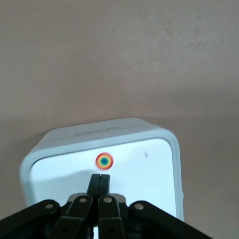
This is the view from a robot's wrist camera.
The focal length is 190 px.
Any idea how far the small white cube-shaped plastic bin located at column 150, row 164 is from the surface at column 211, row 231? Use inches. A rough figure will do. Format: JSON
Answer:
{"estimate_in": 11}
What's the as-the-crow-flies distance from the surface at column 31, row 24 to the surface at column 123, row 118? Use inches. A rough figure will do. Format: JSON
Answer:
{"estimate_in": 7}
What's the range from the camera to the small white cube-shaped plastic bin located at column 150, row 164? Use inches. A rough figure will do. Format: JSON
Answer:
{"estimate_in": 7}
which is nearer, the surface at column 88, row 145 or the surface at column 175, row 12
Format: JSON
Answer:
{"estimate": "surface at column 88, row 145"}
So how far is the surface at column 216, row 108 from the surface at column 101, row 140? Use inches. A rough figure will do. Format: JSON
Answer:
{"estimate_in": 9}
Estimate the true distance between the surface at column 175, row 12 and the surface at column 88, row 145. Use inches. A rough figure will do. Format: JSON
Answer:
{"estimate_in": 9}
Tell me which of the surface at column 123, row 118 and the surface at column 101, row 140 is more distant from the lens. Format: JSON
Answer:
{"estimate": "surface at column 123, row 118"}
